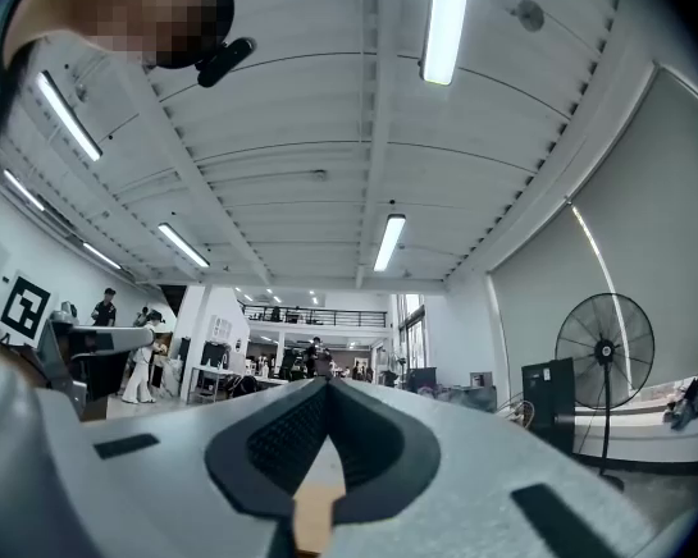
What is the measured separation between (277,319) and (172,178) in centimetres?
551.2

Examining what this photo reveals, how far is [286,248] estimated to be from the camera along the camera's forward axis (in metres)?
3.081

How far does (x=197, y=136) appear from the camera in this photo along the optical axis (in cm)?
126.2

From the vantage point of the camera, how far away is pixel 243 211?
226.2 cm

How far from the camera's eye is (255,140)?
142.6 cm

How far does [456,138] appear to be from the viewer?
142.4 centimetres

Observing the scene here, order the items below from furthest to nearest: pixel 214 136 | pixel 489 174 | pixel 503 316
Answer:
pixel 503 316, pixel 489 174, pixel 214 136

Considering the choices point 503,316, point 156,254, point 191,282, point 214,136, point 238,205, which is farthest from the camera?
point 191,282

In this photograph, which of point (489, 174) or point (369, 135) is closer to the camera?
point (369, 135)

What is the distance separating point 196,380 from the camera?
306.7 centimetres

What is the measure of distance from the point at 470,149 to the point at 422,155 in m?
0.486

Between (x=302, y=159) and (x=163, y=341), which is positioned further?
(x=163, y=341)

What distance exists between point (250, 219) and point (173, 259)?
2.513m

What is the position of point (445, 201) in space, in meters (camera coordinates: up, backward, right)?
(0.918, -2.119, 1.155)

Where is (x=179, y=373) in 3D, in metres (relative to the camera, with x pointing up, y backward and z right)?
(-1.989, -2.877, -3.494)

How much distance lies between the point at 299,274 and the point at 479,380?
3789 mm

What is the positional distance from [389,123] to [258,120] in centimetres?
109.9

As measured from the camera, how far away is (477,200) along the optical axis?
2050 mm

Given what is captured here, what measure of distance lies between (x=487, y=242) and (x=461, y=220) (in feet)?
2.128

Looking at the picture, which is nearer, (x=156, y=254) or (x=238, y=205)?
(x=238, y=205)

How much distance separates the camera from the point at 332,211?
7.653 feet

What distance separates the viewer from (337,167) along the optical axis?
1761mm

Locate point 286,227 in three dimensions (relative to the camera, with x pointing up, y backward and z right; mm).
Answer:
(745, -2587, -883)
